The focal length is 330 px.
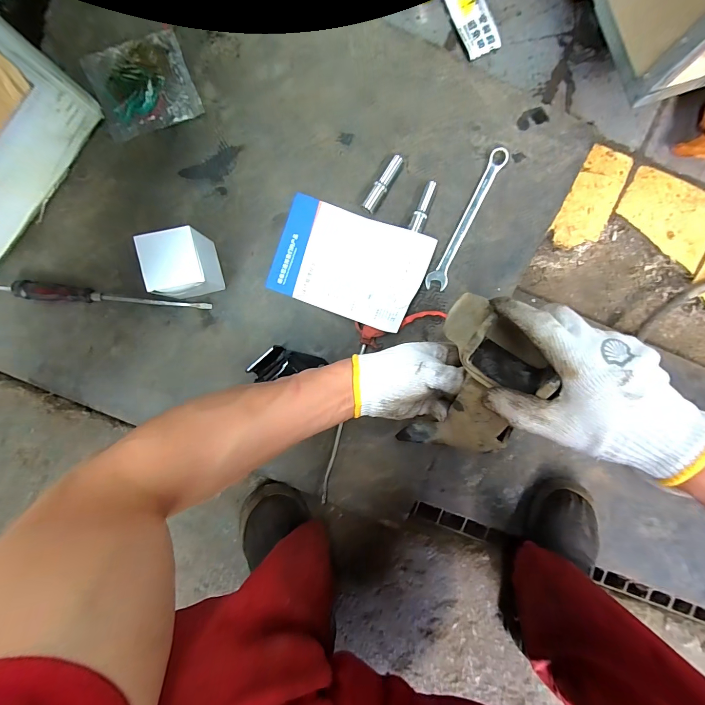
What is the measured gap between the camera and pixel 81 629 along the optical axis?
0.14m

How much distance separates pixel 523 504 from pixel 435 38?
2.266 ft

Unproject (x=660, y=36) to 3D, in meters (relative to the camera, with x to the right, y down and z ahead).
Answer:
(0.317, -0.325, 0.342)

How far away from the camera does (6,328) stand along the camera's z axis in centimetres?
46.3

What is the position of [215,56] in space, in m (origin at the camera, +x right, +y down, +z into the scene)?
(-0.179, -0.388, 0.437)

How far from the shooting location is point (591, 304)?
523 millimetres

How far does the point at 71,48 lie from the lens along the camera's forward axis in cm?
43.5

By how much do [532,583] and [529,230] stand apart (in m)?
0.48

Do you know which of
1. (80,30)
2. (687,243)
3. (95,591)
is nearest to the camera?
(95,591)

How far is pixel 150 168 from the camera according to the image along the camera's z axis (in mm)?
457

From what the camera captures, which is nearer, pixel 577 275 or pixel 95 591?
pixel 95 591

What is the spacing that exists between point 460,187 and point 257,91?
0.990ft

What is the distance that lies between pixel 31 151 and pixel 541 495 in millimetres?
806

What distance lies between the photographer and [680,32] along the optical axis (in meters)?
0.33

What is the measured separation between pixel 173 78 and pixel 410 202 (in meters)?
0.35

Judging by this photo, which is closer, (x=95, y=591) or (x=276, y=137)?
(x=95, y=591)

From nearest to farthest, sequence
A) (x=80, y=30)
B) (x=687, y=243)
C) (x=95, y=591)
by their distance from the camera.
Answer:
1. (x=95, y=591)
2. (x=80, y=30)
3. (x=687, y=243)

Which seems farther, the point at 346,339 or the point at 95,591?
the point at 346,339

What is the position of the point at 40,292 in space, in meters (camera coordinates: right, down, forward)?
(-0.420, -0.081, 0.449)

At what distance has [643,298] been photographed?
20.73 inches

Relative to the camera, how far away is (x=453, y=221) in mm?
467

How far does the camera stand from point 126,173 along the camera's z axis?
1.498 feet

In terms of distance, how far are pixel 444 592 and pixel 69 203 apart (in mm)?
808
